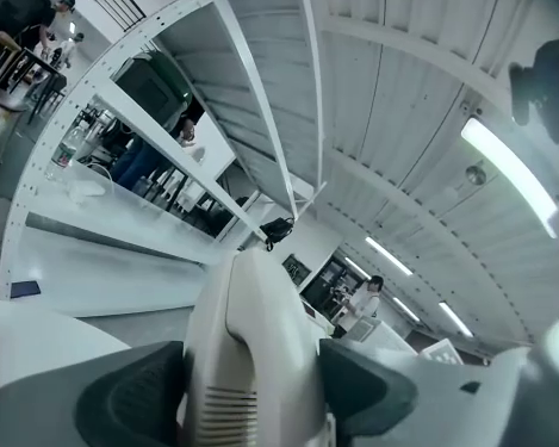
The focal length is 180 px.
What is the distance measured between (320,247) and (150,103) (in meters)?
5.440

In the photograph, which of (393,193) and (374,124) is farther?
(393,193)

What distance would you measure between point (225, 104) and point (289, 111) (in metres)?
0.559

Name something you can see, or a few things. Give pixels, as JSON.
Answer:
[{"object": "handset", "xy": [254, 410]}]

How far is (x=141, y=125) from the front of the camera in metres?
0.419

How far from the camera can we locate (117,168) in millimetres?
1296

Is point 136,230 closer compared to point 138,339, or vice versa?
point 136,230

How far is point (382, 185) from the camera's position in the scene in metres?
2.728

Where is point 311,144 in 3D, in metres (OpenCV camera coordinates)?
(0.288, -0.688, 1.552)

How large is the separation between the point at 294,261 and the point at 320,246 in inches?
36.00

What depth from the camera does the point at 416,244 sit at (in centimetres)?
325.9

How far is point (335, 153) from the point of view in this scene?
9.954ft

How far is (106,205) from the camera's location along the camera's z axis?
556 mm

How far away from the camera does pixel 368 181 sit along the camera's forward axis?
2.790 metres

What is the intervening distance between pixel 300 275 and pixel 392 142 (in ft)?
14.198

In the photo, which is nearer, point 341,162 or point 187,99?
point 187,99

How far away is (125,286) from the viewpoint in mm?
844

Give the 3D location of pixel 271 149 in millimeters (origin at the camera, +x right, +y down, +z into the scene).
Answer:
(-47, -497, 1188)
